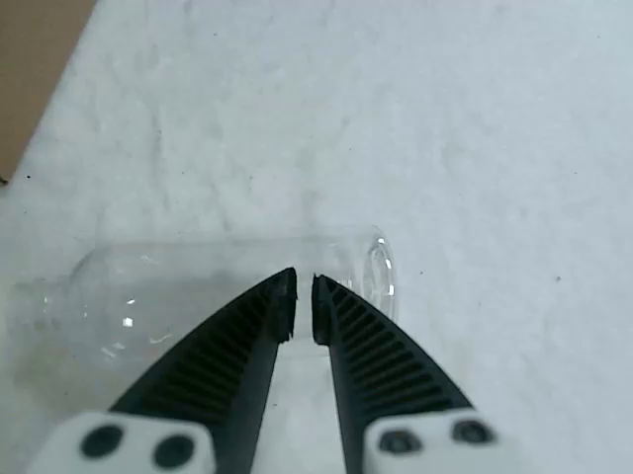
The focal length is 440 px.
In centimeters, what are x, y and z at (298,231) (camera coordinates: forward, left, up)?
(19.3, 1.2, 0.2)

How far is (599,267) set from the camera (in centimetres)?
20.7

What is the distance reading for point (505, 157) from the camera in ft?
0.721

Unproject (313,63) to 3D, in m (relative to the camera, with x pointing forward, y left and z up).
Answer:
(0.225, 0.006, 0.087)

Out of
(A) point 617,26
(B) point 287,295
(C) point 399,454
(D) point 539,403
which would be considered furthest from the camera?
(A) point 617,26

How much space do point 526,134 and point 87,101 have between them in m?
0.209

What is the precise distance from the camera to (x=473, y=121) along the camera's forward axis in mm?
224

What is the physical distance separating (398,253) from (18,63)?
0.174 metres

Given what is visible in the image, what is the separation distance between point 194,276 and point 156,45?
0.116 metres

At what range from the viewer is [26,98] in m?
0.184

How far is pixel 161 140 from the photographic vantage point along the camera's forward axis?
19.8cm

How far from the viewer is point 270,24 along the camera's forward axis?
230 millimetres

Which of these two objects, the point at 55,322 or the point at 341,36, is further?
the point at 341,36

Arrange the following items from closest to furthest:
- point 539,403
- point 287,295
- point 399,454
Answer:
point 399,454 < point 287,295 < point 539,403

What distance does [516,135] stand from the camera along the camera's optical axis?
225 millimetres

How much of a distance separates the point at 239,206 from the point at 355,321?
0.093 metres

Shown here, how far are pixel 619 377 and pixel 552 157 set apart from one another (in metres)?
0.106

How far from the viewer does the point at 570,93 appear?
0.791ft

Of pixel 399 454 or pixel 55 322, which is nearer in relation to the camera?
pixel 399 454

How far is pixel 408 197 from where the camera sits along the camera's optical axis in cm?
20.5

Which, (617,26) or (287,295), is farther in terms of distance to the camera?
(617,26)

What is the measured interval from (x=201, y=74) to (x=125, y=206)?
75 millimetres

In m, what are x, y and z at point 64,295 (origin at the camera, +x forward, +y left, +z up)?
(0.171, 0.099, -0.022)
